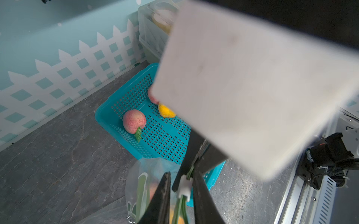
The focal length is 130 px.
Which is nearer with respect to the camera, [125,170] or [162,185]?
[162,185]

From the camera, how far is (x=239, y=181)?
39.2 cm

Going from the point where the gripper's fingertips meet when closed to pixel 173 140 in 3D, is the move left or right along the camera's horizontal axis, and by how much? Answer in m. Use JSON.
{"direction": "left", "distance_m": 0.026}

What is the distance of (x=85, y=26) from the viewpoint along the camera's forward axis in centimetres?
38.7

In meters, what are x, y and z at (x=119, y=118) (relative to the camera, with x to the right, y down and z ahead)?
(-0.202, 0.030, 0.412)

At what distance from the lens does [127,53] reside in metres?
0.558

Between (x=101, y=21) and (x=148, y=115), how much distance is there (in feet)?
1.081

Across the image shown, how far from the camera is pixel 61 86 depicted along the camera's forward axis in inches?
17.00

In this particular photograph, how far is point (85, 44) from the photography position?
414 millimetres

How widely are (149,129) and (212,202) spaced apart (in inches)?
15.66

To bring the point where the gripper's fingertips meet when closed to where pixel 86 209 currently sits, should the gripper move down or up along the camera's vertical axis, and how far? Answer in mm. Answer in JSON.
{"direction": "down", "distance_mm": 199}

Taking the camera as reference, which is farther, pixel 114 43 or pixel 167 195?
pixel 114 43

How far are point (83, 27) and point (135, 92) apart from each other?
23.8 cm

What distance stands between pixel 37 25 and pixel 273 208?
78.7 centimetres

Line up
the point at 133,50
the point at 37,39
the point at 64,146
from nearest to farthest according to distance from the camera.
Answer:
the point at 37,39, the point at 64,146, the point at 133,50

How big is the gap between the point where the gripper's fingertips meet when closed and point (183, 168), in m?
0.011

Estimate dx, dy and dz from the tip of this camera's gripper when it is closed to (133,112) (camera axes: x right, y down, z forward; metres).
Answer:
(-0.149, -0.038, 0.297)

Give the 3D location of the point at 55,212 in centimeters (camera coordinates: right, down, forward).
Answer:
(-32.3, 25.0, 32.2)

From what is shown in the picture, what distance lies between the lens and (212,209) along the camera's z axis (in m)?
0.062

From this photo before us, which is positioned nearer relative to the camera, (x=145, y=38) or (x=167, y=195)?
(x=167, y=195)

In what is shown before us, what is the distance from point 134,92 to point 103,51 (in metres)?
0.210

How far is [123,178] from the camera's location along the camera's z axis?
0.370 meters

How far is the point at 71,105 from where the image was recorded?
482mm

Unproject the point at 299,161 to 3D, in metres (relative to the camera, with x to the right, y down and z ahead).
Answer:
(0.417, 0.174, 0.440)

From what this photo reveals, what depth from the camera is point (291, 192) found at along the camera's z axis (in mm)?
392

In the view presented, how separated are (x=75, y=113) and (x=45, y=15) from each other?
273 millimetres

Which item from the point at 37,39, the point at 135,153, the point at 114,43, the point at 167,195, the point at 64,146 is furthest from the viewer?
the point at 114,43
